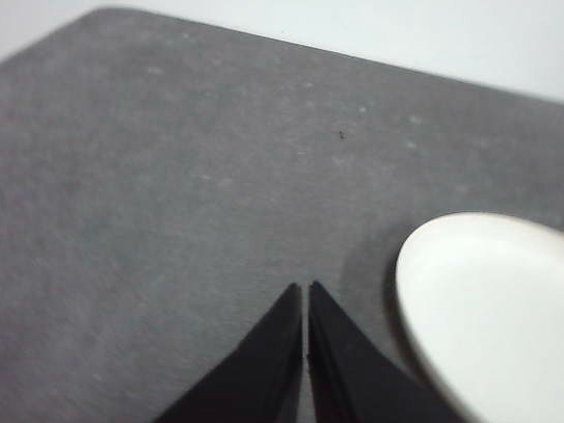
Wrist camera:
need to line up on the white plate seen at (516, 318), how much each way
Right: 5.3 inches / down: 4.6 inches.

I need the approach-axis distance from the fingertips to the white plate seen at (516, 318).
5.9 inches.

